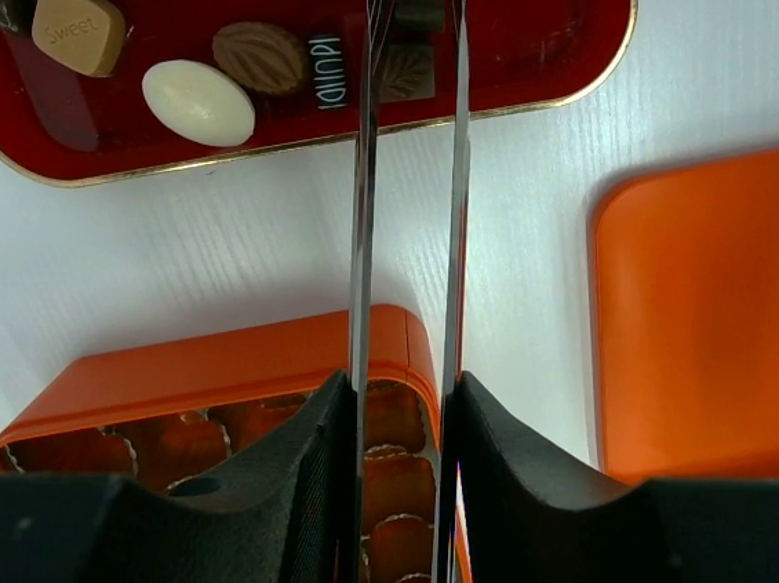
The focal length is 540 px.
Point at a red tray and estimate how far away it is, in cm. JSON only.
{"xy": [68, 128], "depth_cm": 21.2}
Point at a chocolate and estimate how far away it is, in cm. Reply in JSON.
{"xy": [261, 54], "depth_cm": 18.9}
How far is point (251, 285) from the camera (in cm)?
24.6
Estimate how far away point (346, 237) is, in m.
0.24
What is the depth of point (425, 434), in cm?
22.4
